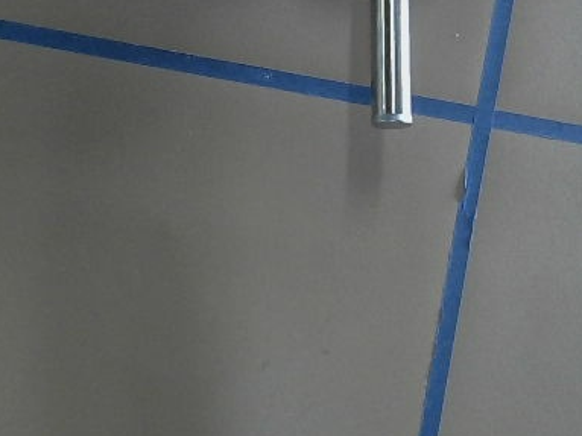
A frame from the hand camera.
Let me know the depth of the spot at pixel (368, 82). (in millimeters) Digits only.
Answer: 368
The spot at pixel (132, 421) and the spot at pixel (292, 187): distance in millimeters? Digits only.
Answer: 147
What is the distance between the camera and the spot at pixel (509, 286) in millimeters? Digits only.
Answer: 377
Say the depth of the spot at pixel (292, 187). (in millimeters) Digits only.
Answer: 371
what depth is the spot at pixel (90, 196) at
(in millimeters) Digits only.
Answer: 369
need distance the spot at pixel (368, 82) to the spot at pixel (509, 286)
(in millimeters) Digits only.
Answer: 133
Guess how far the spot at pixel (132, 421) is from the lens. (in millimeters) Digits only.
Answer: 377
